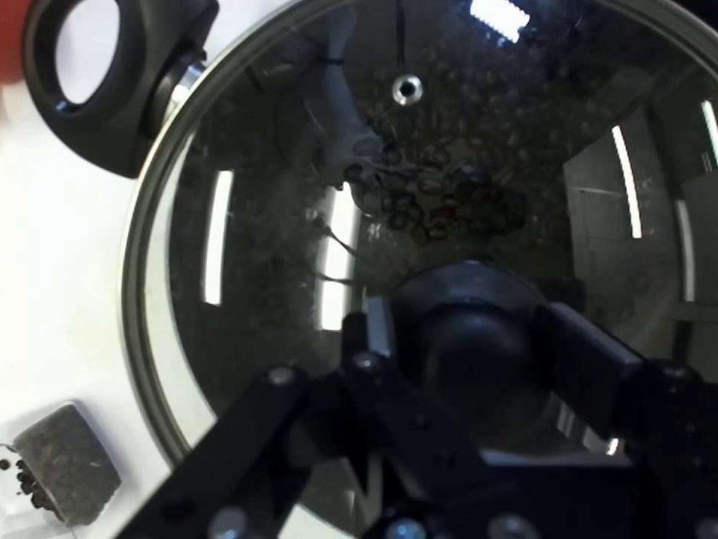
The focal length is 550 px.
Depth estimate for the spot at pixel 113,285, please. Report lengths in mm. approximately 366 millimetres
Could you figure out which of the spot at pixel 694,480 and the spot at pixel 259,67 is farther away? the spot at pixel 259,67
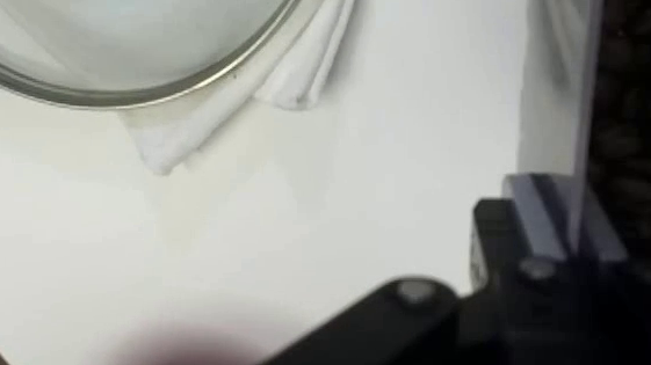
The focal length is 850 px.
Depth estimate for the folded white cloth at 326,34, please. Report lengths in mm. approximately 353 millimetres
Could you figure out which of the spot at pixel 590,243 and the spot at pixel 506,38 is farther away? the spot at pixel 506,38
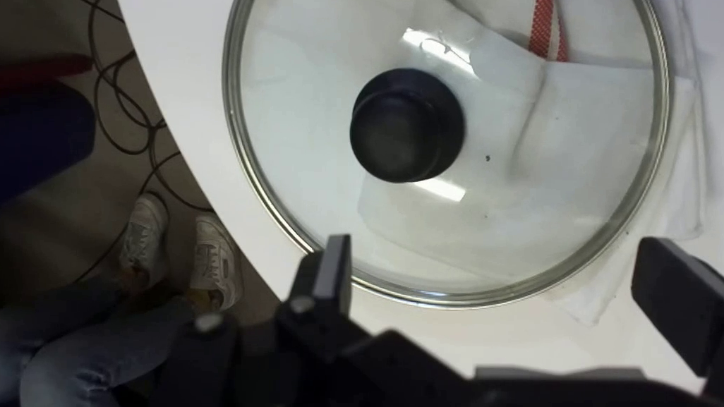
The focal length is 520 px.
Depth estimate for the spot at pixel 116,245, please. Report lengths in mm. approximately 1480 millimetres
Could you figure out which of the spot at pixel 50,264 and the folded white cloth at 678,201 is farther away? the spot at pixel 50,264
